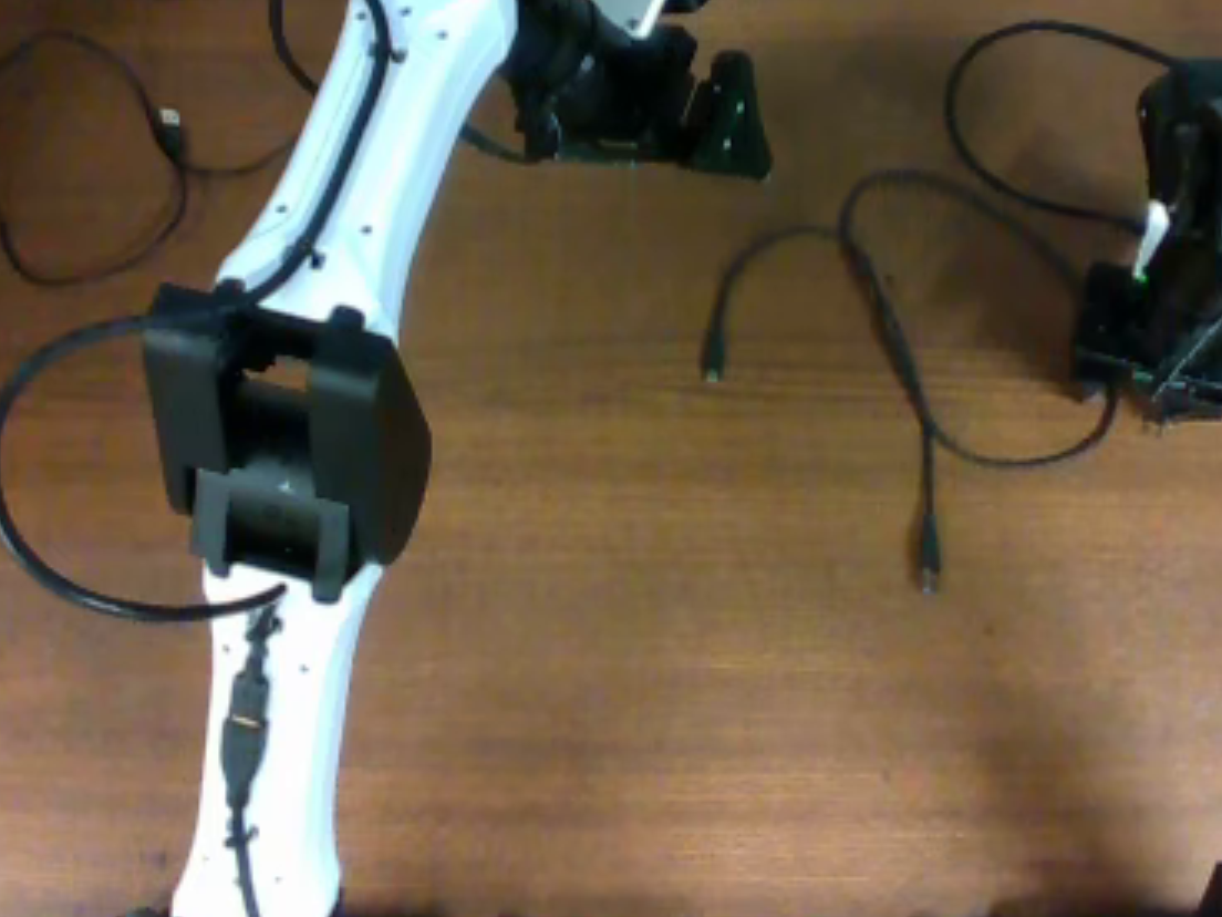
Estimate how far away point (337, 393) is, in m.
0.549
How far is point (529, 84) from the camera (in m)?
0.758
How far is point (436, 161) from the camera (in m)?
0.623
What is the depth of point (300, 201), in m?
0.581
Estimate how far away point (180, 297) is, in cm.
56.0
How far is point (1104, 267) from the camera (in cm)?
88.0
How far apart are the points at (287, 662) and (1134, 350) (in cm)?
49.4
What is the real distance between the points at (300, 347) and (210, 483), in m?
0.069
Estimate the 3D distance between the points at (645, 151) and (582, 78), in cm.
4.9
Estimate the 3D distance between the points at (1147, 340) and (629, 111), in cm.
31.4
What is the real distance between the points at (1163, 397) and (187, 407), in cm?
54.7
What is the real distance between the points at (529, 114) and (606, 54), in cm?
7.7
